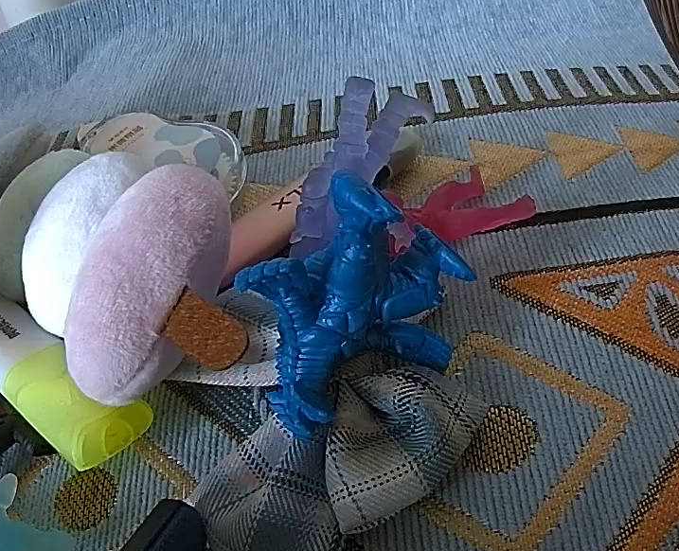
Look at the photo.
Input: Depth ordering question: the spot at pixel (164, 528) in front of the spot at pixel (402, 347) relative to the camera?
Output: yes
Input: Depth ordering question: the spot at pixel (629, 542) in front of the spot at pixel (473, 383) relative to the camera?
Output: yes
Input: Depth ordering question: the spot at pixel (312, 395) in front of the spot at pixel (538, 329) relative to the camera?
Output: yes
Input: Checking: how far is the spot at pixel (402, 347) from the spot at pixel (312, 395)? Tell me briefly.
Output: Just about 2.3 centimetres.
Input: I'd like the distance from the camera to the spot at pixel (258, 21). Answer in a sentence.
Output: The spot at pixel (258, 21) sits about 25.7 centimetres away.
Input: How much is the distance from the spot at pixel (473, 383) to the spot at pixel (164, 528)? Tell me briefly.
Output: About 7.4 centimetres, straight-line.
